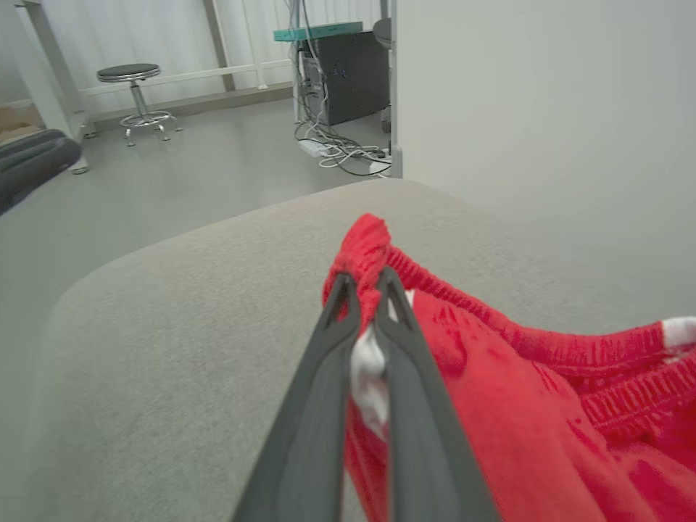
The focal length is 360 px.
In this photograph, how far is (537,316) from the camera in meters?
0.28

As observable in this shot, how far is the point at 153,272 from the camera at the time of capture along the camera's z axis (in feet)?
1.30

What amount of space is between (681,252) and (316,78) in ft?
5.97

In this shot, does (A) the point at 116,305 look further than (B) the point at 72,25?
No

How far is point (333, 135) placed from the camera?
6.309 ft

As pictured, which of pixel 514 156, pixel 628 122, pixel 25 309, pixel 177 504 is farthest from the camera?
pixel 25 309

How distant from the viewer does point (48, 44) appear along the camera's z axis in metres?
2.17

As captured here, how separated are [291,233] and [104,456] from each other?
0.27m

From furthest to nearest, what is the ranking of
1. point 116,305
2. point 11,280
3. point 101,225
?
point 101,225
point 11,280
point 116,305

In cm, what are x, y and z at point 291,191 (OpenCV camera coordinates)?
(-23.9, -29.7, 151.0)

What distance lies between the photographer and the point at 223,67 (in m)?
2.59

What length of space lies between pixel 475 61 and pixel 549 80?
177mm

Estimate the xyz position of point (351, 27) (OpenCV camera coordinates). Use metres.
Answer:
(0.017, -1.239, 1.847)

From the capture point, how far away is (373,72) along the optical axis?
2111 millimetres

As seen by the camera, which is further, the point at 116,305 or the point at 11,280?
the point at 11,280

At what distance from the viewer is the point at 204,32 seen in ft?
8.12

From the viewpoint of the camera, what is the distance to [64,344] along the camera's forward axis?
0.33m

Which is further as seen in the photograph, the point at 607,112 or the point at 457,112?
the point at 457,112

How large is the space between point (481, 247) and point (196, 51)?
2.86 metres

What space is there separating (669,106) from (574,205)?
0.20 metres

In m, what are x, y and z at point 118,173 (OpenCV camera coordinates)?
(-1.236, -0.473, 1.967)

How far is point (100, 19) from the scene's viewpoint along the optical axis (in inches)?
89.04

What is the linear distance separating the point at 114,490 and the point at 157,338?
120mm
